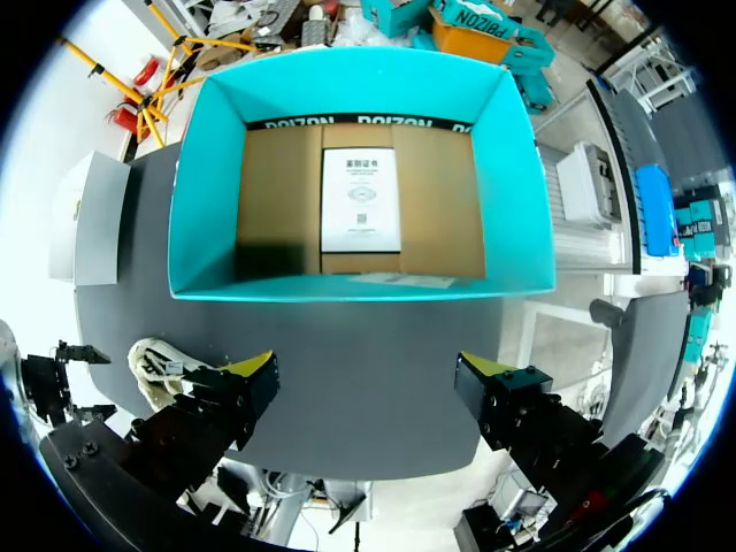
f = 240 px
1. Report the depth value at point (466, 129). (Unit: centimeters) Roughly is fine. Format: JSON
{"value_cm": 33}
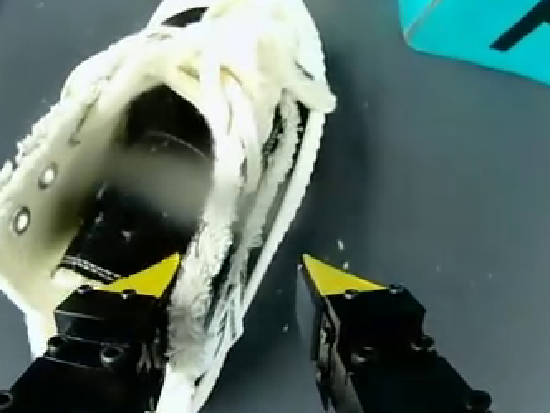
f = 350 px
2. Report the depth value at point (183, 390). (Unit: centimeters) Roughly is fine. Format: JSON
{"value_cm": 11}
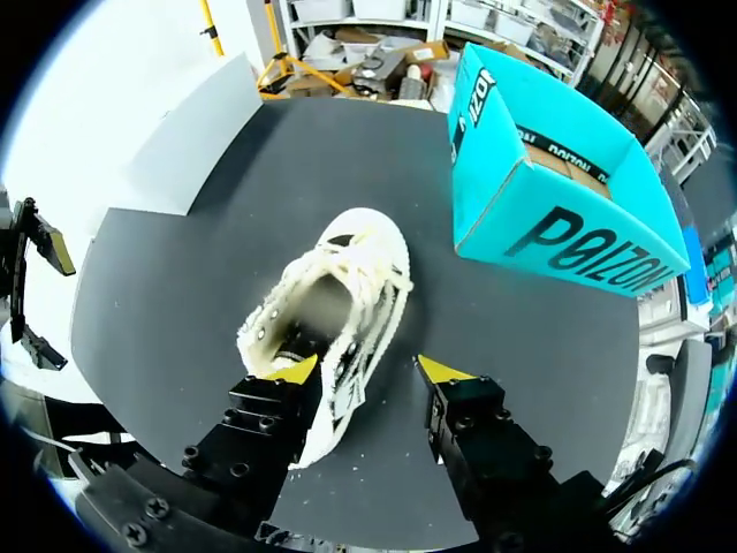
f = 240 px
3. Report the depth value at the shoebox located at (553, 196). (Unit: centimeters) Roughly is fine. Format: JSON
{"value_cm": 14}
